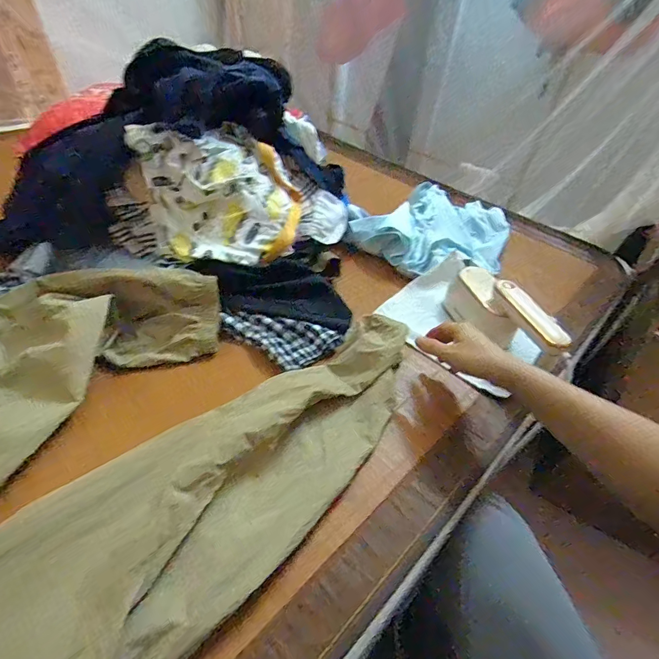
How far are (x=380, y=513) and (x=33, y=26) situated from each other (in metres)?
1.461

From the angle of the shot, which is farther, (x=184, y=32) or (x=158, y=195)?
(x=184, y=32)

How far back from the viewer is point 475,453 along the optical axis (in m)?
0.476

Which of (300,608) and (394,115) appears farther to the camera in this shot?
(394,115)

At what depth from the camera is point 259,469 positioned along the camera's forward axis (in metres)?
0.418

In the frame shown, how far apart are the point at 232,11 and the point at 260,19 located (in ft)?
0.316

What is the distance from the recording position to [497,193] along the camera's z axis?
1.483m

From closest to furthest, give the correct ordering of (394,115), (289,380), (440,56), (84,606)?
(84,606) → (289,380) → (440,56) → (394,115)

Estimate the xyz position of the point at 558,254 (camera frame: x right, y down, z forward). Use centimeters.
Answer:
(49.9, -16.4, 86.3)

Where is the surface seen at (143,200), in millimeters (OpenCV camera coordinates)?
(-269, -187, 571)

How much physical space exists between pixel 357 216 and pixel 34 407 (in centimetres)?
59.3

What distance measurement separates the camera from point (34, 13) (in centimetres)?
104.5

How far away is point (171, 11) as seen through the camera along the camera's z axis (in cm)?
134.0

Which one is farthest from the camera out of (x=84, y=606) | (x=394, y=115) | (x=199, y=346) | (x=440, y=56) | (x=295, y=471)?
(x=394, y=115)

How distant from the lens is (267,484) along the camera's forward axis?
406 mm

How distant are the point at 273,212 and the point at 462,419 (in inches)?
16.16

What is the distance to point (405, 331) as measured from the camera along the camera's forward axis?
57.1 centimetres

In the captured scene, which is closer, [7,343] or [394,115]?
[7,343]

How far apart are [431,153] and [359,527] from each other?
156.0 cm

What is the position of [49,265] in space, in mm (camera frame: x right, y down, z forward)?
(-404, -92, 570)

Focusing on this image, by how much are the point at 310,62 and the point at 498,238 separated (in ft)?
3.924

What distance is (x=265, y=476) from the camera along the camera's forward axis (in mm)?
415

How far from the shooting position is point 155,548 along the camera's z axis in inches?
13.01
